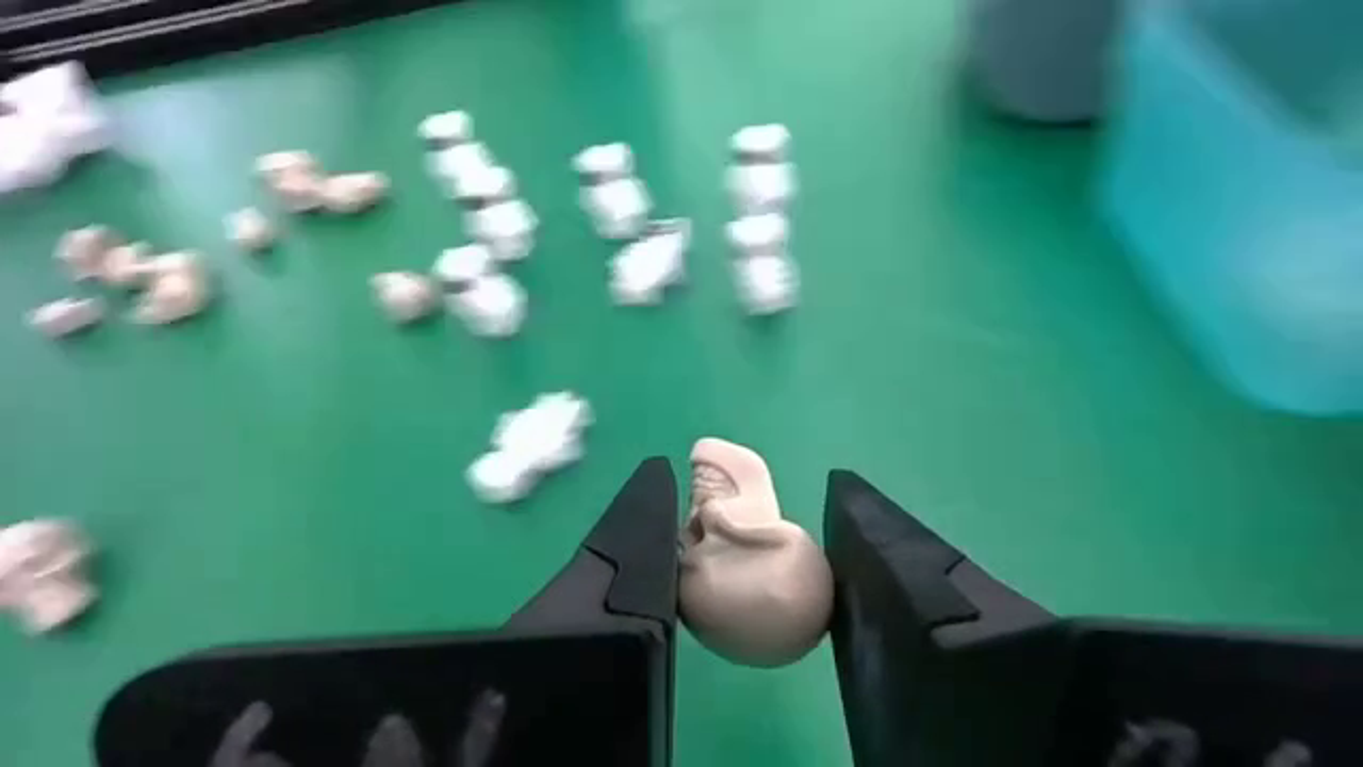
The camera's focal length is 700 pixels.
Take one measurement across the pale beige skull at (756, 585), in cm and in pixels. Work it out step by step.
Physical size ≈ 3.2 cm
Edge pixels: (756, 452), (756, 665)
Size in pixels = 665 - 452 = 213 px
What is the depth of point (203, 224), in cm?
29.7
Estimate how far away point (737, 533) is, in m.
0.092
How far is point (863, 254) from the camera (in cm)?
23.8
